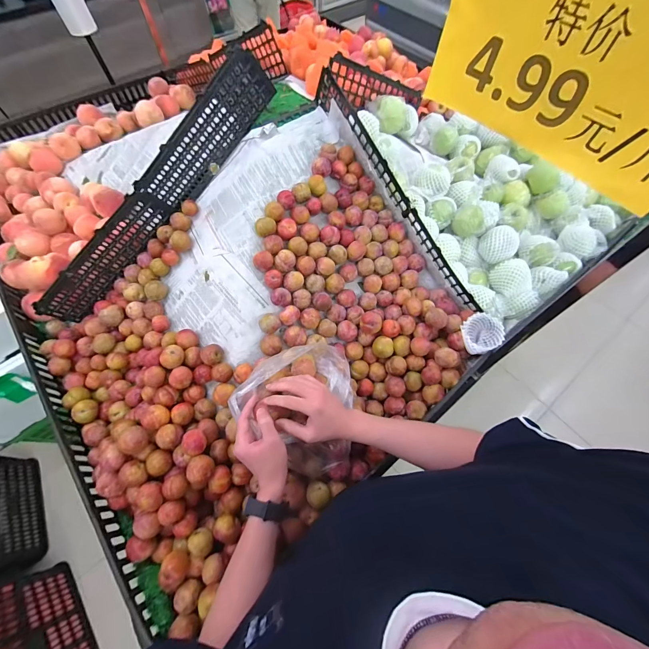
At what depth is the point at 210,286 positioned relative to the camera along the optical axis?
0.69 metres

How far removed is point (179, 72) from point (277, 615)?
156.7 centimetres

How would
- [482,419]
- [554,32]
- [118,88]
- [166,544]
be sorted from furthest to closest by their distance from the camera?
[482,419]
[118,88]
[166,544]
[554,32]

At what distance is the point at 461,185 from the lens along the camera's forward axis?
2.552 feet

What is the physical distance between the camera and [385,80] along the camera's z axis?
0.84 metres

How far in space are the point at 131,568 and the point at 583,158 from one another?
2.834ft

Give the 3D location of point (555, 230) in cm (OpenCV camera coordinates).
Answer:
(64.2, -26.2, 84.6)

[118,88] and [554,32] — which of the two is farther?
[118,88]

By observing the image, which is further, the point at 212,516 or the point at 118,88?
the point at 118,88

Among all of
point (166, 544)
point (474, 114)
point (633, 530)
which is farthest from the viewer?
point (166, 544)

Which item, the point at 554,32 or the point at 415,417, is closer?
the point at 554,32

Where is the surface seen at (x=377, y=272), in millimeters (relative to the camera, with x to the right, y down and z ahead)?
(126, -124, 724)

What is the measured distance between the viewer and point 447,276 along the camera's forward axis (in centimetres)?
70.7

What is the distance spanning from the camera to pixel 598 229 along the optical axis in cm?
82.8

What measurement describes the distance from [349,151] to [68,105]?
3.868 ft

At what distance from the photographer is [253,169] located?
70.5 centimetres

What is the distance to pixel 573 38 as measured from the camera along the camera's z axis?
280 millimetres

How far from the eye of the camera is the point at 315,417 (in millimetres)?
477

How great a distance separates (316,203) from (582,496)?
2.165 ft

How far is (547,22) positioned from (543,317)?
39.5cm

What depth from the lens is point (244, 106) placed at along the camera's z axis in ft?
2.24

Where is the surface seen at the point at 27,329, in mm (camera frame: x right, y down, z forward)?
(-725, 11, 742)

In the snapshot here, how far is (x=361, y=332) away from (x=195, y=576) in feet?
1.77
